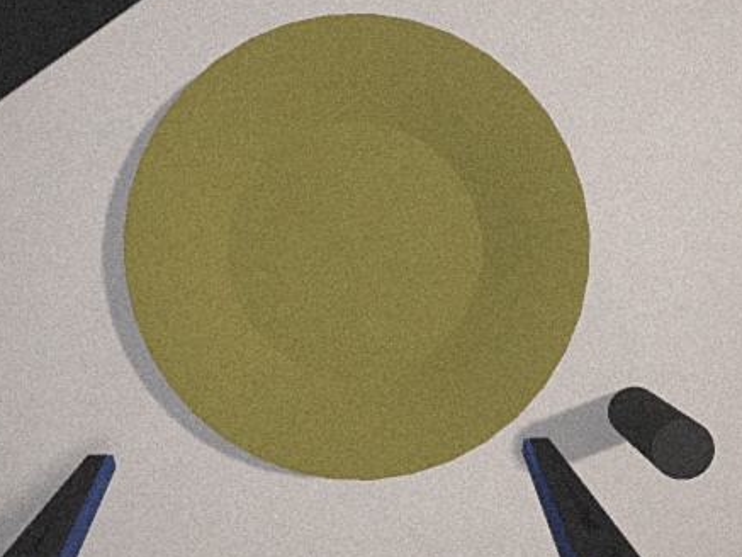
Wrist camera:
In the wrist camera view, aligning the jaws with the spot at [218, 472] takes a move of 0.068 meters left and 0.160 meters down.
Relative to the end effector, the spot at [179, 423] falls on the left.
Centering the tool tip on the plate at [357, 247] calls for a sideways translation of 0.013 meters right.
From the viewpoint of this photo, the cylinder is 0.264 meters away.
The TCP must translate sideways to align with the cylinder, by 0.150 meters right.
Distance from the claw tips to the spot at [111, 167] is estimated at 0.248 meters.
